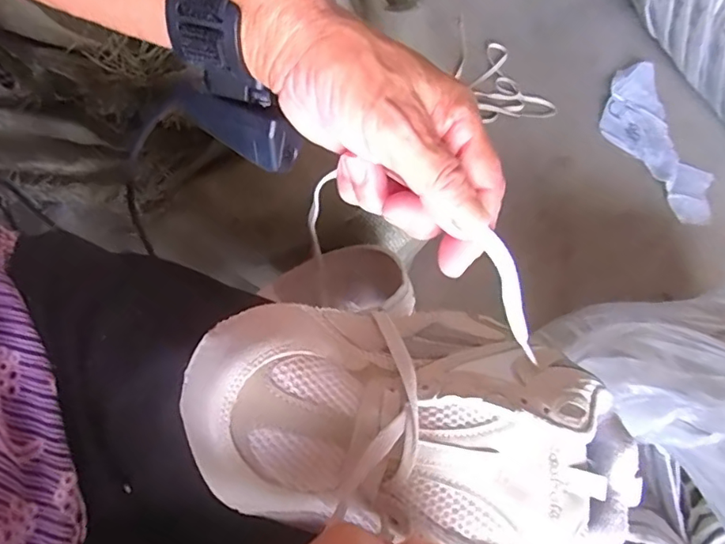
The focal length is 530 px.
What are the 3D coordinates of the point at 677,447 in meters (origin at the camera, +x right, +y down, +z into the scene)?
(0.263, 0.147, 0.439)

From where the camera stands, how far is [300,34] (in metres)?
0.209

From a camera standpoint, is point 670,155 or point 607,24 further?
point 607,24

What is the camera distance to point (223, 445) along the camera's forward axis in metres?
0.230

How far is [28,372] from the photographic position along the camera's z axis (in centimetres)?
23.5

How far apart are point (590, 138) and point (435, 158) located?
0.766 meters

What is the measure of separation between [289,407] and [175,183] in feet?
1.507

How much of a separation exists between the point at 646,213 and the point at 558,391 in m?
0.653

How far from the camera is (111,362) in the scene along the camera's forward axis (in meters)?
0.244

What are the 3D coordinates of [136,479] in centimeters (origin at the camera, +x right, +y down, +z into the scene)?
(-10.6, 9.8, 25.0)

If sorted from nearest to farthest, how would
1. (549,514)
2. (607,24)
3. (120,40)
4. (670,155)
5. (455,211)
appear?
(455,211) < (549,514) < (120,40) < (670,155) < (607,24)

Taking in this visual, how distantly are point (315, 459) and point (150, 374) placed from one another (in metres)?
0.086

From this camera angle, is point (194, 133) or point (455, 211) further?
point (194, 133)

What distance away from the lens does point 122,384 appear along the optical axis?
242 mm

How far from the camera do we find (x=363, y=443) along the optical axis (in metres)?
0.237

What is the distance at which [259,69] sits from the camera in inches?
9.32

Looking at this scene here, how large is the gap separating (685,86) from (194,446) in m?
0.964

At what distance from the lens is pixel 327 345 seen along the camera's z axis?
258mm

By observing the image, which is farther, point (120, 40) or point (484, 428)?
point (120, 40)

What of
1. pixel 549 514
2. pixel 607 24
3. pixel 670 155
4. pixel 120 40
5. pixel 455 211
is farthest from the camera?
pixel 607 24

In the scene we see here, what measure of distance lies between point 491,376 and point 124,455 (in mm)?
178

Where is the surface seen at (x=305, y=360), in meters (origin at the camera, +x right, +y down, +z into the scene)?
(-0.026, 0.041, 0.243)

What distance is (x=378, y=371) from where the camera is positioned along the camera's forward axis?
265 mm
